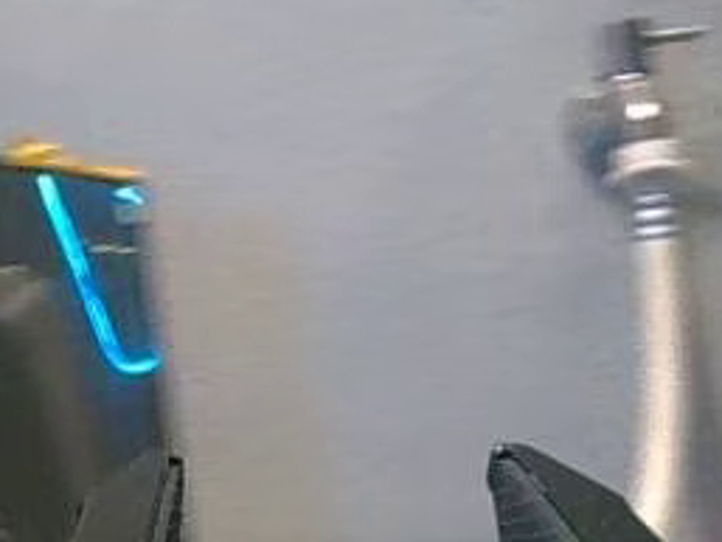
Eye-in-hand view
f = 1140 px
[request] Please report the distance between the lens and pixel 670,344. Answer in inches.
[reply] approximately 24.0 in
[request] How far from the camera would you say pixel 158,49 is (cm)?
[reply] approximately 63.1 cm
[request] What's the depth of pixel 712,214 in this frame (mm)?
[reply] approximately 620 mm
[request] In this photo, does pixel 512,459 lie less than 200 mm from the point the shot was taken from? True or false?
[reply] true
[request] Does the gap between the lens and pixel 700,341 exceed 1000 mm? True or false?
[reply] false
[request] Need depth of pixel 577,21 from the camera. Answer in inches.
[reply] approximately 24.8 in
